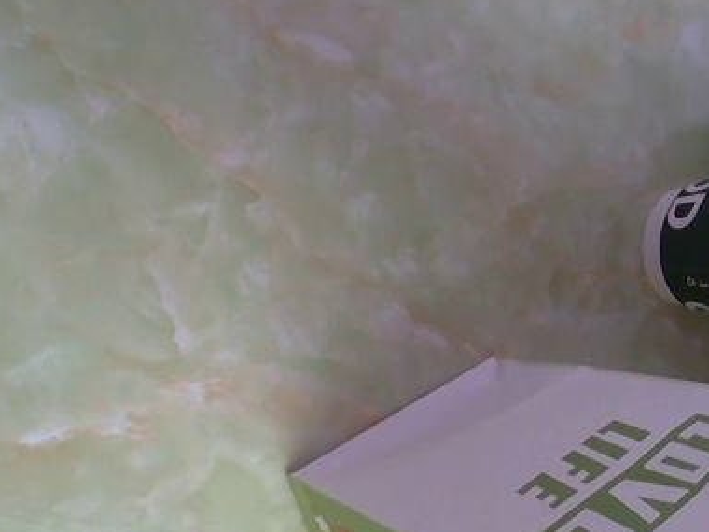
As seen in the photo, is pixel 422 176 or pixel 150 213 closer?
pixel 150 213

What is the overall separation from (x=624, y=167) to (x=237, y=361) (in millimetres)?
216

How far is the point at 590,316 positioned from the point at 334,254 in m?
0.142

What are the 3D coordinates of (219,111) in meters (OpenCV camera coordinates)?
(-0.048, -0.055, 0.266)

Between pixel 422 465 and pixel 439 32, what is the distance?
0.586ft

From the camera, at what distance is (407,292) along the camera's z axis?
0.303m

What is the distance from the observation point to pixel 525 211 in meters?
0.333

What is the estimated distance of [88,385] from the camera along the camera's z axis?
24.4cm

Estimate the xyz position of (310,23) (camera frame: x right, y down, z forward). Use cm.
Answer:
(-1.6, -9.1, 28.3)

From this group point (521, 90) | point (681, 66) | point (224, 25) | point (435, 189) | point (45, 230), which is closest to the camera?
point (45, 230)

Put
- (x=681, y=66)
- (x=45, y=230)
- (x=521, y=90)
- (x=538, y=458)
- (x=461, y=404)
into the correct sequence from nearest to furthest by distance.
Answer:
(x=538, y=458) < (x=45, y=230) < (x=461, y=404) < (x=521, y=90) < (x=681, y=66)

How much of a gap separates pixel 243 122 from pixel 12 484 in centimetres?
14.6

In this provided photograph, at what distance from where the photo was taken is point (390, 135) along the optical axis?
0.983ft

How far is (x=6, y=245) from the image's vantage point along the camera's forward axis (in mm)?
233

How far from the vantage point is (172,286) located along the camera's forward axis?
0.846 ft

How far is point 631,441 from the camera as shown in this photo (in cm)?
20.5

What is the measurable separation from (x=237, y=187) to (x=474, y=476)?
132 mm

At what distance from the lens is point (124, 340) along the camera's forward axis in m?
0.250

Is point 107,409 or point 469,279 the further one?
point 469,279

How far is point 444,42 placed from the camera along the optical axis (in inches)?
12.30

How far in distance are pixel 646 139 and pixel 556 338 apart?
114 millimetres

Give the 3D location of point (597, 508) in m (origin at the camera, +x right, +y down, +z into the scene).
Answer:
(0.061, 0.061, 0.178)

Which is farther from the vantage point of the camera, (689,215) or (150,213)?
(689,215)
